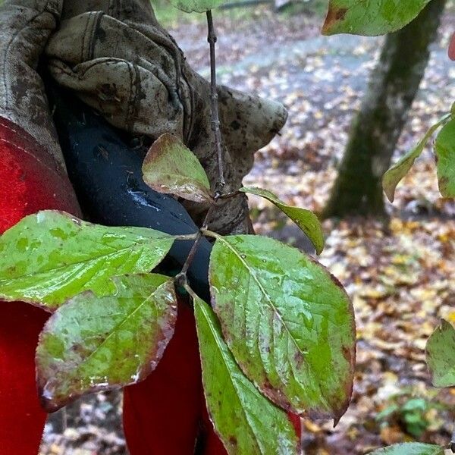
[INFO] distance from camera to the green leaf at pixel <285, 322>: 297 mm
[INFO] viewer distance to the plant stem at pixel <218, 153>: 356 mm
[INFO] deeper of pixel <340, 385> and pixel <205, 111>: Pixel <205, 111>
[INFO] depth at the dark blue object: 405 mm
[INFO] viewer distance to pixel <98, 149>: 412 mm
